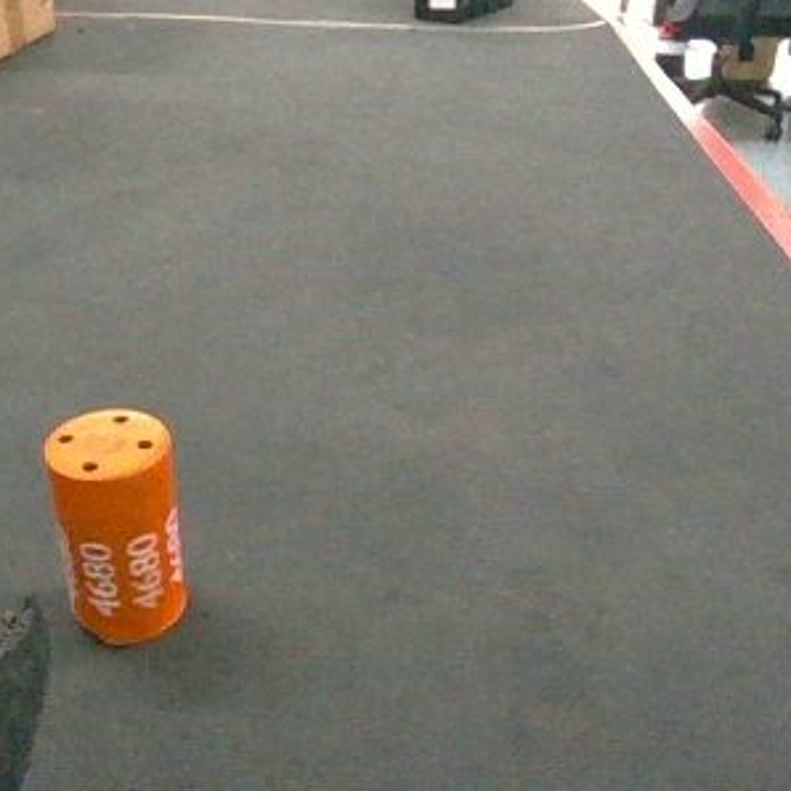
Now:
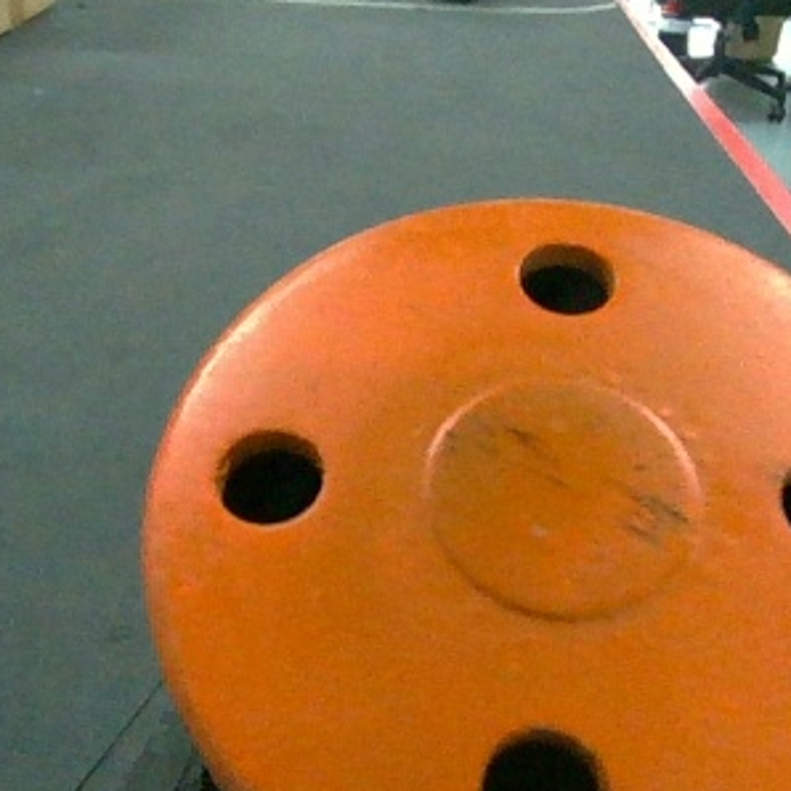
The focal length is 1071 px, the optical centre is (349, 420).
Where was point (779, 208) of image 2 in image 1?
[763, 212]
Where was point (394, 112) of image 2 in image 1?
[385, 126]
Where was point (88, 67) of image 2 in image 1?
[86, 88]
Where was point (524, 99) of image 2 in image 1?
[513, 112]
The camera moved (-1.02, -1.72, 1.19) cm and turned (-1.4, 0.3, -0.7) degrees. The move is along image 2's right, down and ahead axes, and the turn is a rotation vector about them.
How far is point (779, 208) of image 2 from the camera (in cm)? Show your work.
Match in image 1: (763, 212)
Lens distortion: small
Without the rotation = (763, 212) rotated by (1.4, -0.3, 0.7) degrees = (761, 190)
Disparity in x = 761 - 779 = -18 px
Pixels from centre = 761 - 349 = 412 px
Depth = (focal length * move right - pixels from centre * move ahead) / disparity = (1071 * (-1.02) - 412 * 1.19) / (-18) = (-1092.42 - 490.28) / (-18) = -1582.7 / (-18) = 87.9 cm
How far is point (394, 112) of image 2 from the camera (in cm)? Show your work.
Match in image 1: (385, 126)
Lens distortion: small
Without the rotation = (385, 126) rotated by (1.4, -0.3, 0.7) degrees = (383, 98)
Disparity in y = 98 - 112 = -14 px
Pixels from centre = 98 - 420 = -322 px
Depth = (focal length * move down - pixels from centre * move ahead) / disparity = (1071 * (-1.72) - (-322) * 1.19) / (-14) = (-1842.12 - (-383.18)) / (-14) = -1458.94 / (-14) = 104.2 cm
